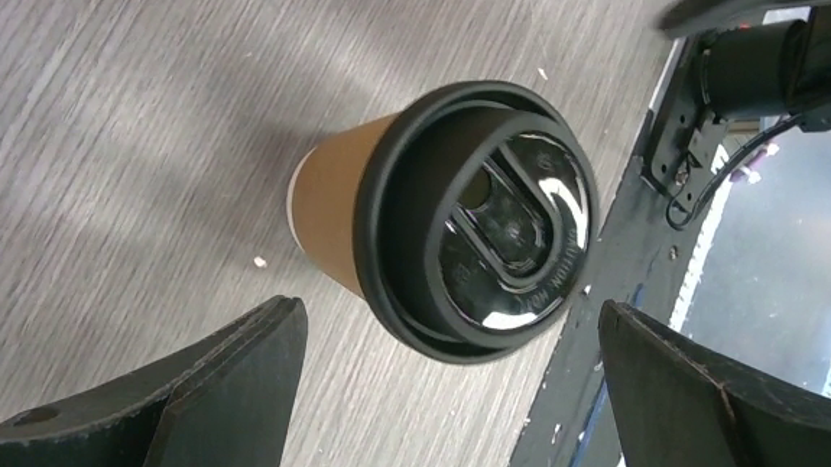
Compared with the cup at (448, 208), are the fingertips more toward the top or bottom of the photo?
The fingertips are nearer the bottom of the photo than the cup at (448, 208).

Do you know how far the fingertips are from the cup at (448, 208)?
Straight-line range from the fingertips to the cup at (448, 208): 1.0 in.

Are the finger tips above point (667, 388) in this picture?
Yes.

